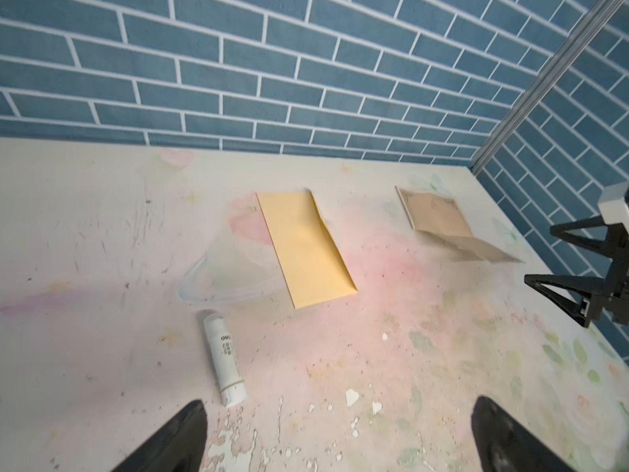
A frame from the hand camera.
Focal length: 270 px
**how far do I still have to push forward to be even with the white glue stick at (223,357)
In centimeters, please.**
~16.1 centimeters

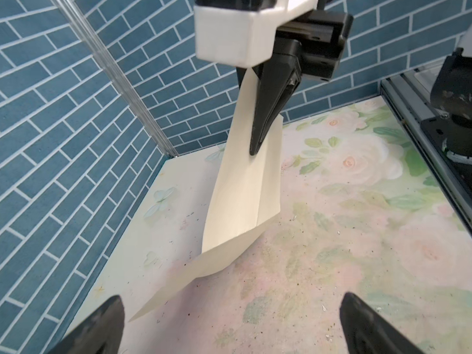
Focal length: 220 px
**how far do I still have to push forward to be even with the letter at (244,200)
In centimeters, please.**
~11.9 centimeters

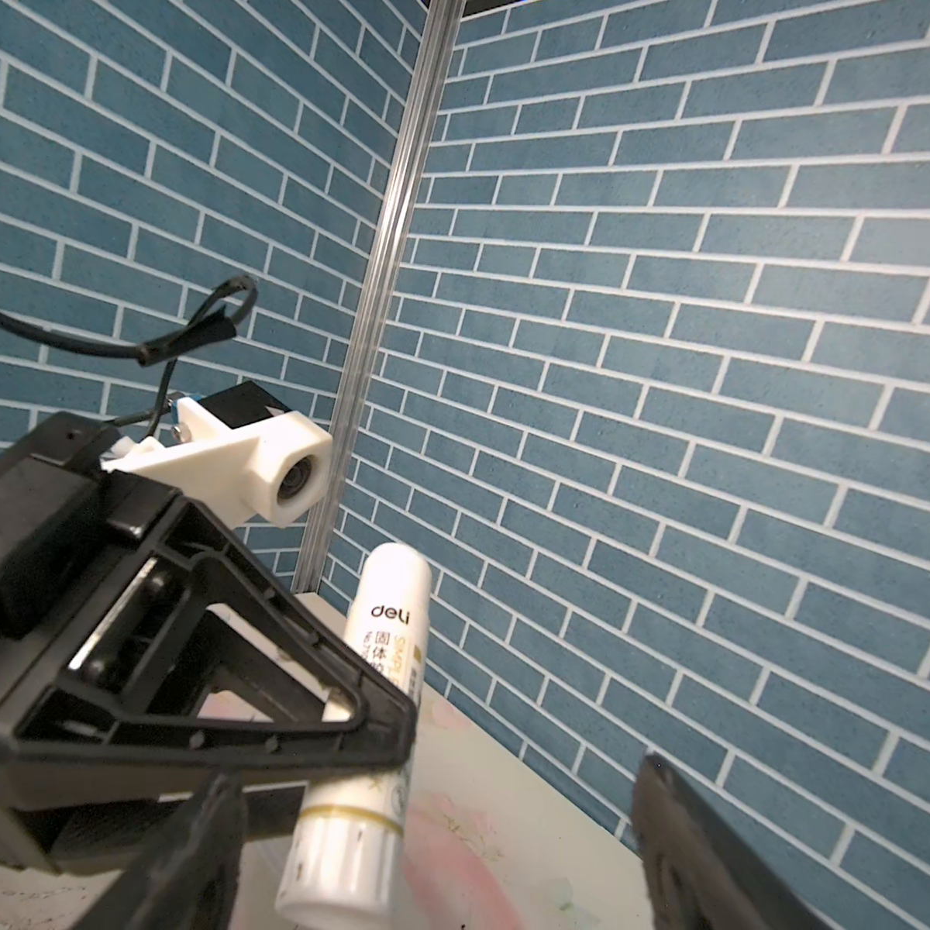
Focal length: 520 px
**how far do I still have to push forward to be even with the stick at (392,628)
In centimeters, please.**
~5.4 centimeters

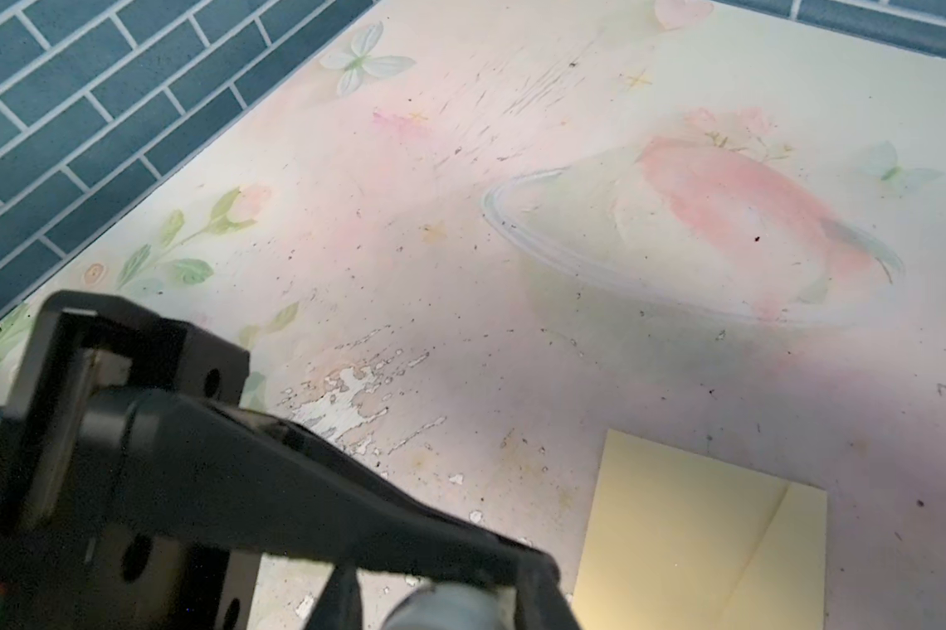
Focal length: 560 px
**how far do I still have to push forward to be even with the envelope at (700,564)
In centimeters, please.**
~13.0 centimeters

